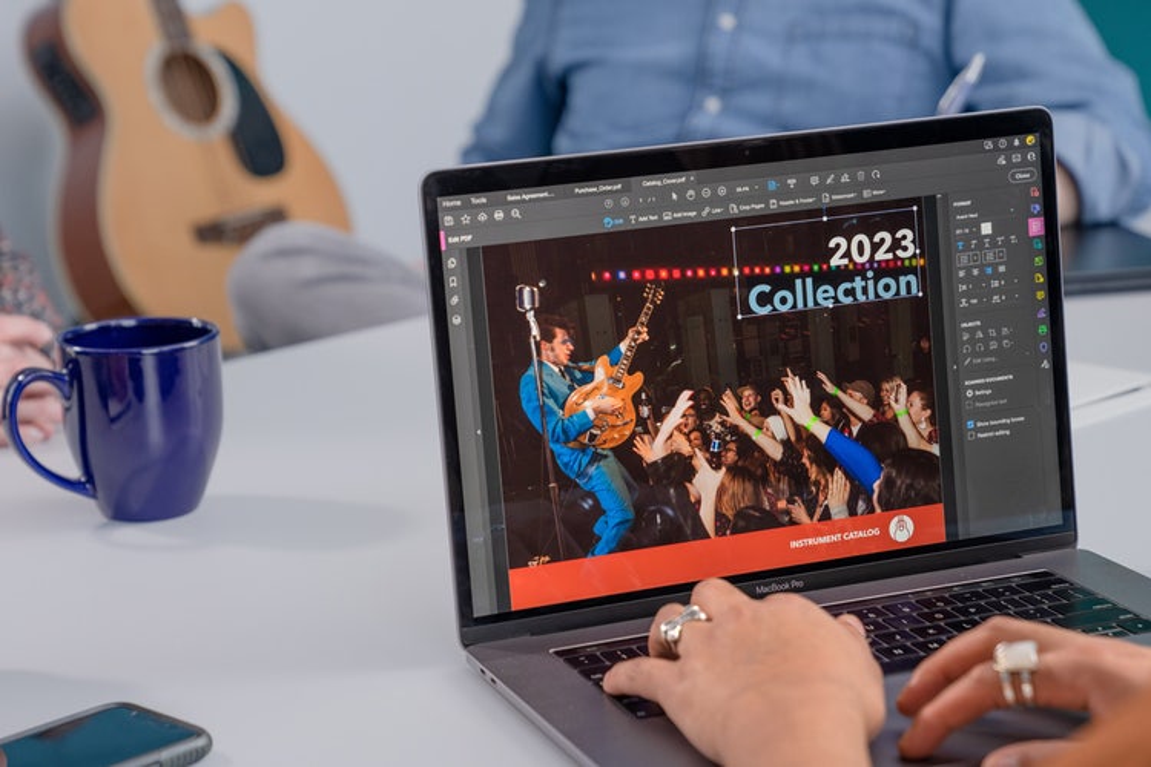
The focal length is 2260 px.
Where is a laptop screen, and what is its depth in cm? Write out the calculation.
Location: (746, 339)
Opposite edges: (442, 413), (1055, 302)
Size in the image = √((1055 - 442)² + (413 - 302)²) = 623 px
Actual size ≈ 32.6 cm
Depth = focal length · actual size / size in the image = 2260 · 32.6 / 623 = 118.3 cm
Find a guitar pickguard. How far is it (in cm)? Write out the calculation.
Location: (253, 128)
Opposite edges: (221, 51), (269, 175)
Size in the image = √((269 - 221)² + (175 - 51)²) = 133 px
Actual size ≈ 19.2 cm
Depth = focal length · actual size / size in the image = 2260 · 19.2 / 133 = 326.3 cm
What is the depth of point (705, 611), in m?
1.106
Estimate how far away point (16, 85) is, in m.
3.124
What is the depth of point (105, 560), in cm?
129.5
